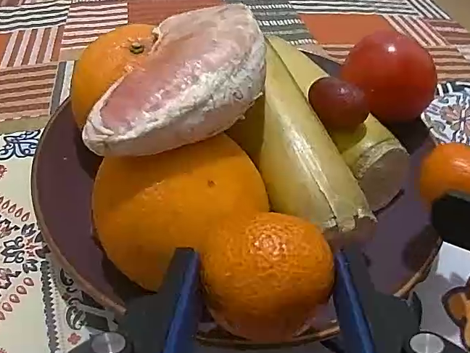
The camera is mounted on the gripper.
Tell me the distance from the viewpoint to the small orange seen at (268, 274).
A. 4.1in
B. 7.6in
A
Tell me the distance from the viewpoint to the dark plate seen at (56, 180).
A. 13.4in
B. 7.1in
B
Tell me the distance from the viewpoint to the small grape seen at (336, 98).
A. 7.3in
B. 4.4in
A
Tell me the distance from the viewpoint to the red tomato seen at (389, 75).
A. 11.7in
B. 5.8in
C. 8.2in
C
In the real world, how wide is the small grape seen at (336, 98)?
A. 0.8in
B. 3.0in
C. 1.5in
A
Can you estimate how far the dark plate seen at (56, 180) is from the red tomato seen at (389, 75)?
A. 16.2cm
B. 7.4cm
A
